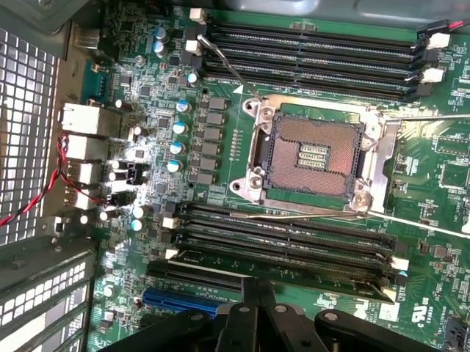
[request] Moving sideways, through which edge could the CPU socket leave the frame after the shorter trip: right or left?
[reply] Right.
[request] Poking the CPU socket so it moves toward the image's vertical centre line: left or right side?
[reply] Right.
